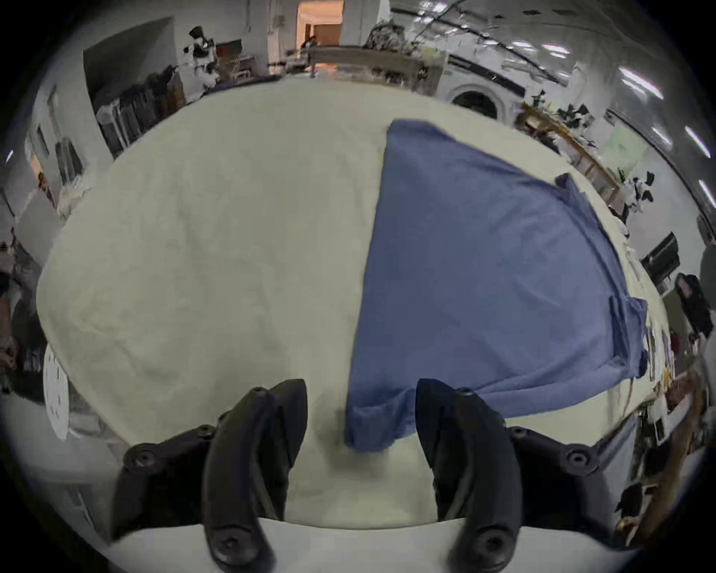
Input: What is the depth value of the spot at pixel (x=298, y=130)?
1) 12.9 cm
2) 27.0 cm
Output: 2)
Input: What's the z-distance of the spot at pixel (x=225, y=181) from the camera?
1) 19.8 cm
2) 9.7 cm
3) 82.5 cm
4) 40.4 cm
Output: 1)
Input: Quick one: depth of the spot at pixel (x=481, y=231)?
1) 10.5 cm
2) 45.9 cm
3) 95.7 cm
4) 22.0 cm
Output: 4)
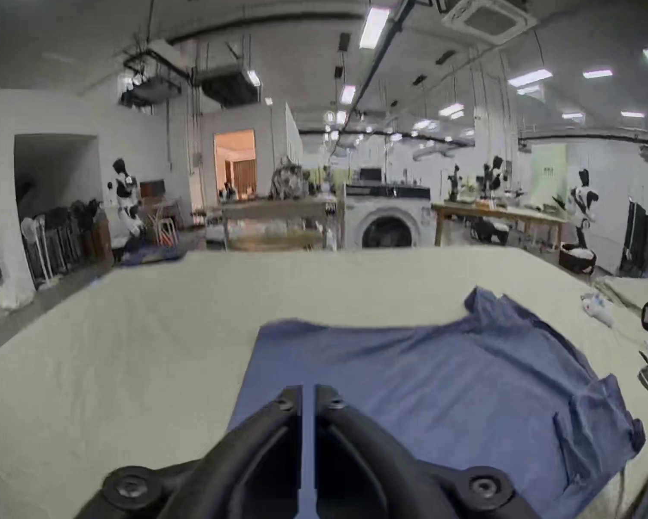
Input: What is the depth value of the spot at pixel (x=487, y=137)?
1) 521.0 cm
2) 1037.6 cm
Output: 1)
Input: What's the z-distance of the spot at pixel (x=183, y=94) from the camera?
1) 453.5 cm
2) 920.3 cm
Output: 1)
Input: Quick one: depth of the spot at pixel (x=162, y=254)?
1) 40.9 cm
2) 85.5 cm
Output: 2)
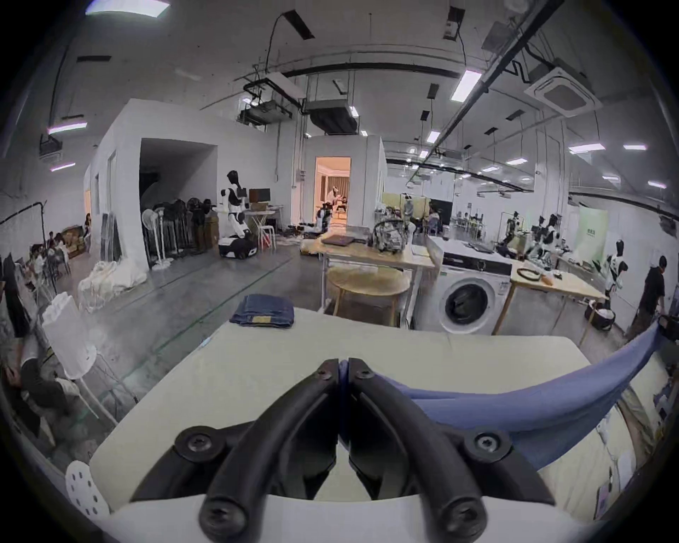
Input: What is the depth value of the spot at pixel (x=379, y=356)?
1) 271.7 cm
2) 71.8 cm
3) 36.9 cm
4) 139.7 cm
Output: 2)
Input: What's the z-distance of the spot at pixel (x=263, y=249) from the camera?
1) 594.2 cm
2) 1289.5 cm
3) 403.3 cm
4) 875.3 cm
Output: 3)
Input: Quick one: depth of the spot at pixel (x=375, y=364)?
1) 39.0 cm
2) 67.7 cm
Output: 2)
